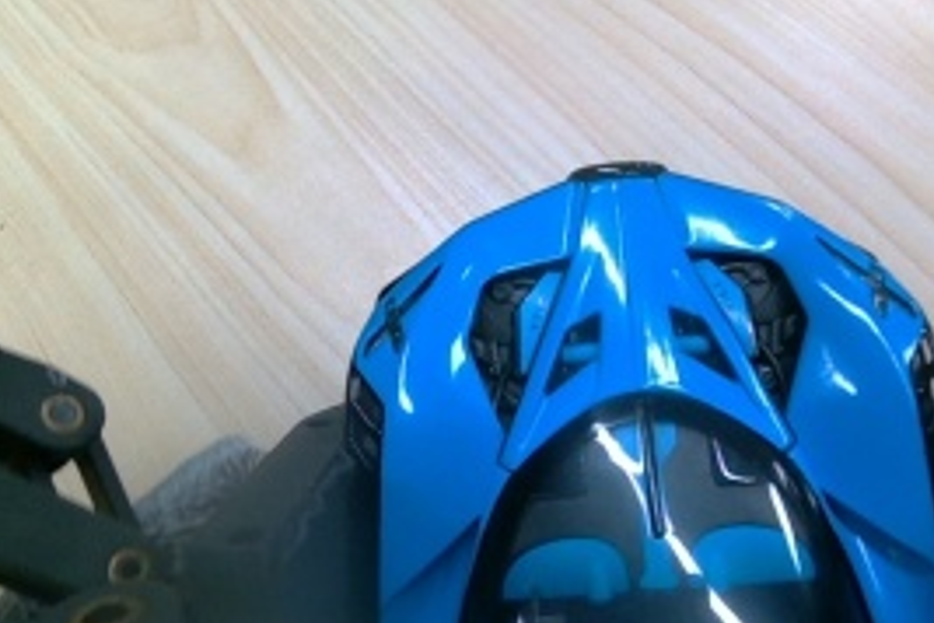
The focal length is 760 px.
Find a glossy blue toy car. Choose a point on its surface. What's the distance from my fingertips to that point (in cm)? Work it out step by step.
Where the fingertips would meet: pixel (632, 442), depth ≈ 11.2 cm
Glossy blue toy car: pixel (648, 386), depth ≈ 7.1 cm
Forward = object depth − fingertip depth = 7.1 − 11.2 = -4.1 cm
Right of the fingertips ≈ -0.2 cm
Down from the fingertips ≈ -0.8 cm
Straight-line distance = √(forward² + right² + down²) = √((-4.1)² + (-0.2)² + (-0.8)²) = 4.2 cm
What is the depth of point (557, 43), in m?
0.23
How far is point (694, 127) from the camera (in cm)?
21.9
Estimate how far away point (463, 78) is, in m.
0.23
